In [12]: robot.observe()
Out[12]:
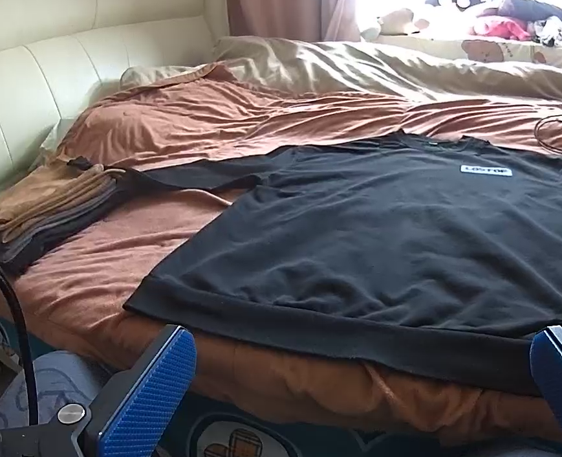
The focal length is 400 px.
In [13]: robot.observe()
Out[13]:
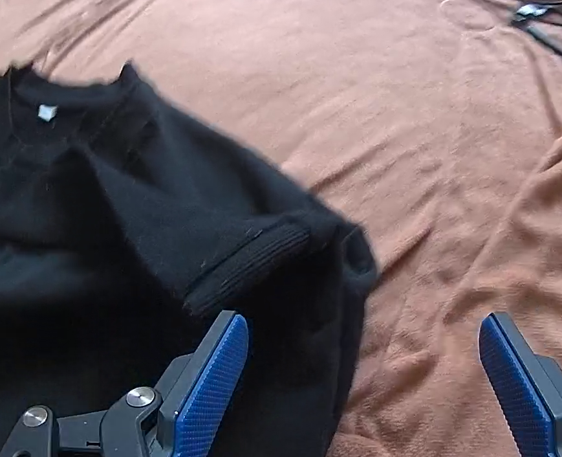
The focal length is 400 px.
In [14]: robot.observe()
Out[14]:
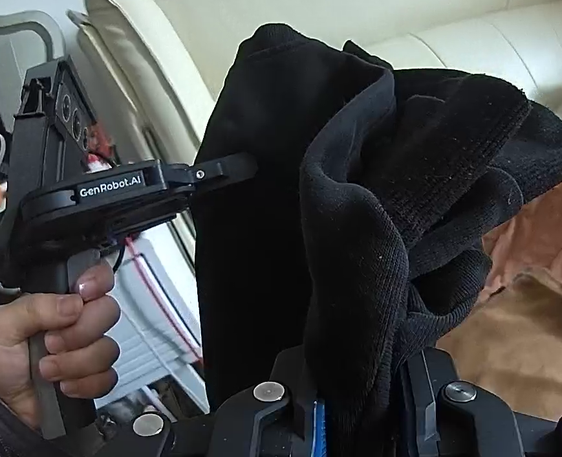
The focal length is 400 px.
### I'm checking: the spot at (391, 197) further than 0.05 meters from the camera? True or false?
true

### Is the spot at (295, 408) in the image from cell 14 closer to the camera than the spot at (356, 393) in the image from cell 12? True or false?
true

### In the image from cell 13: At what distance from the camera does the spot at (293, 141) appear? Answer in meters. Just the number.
0.254

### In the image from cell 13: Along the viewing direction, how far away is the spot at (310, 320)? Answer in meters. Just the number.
0.184

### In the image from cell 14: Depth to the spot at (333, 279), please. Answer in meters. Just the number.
0.085

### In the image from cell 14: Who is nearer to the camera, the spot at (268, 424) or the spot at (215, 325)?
spot at (268, 424)

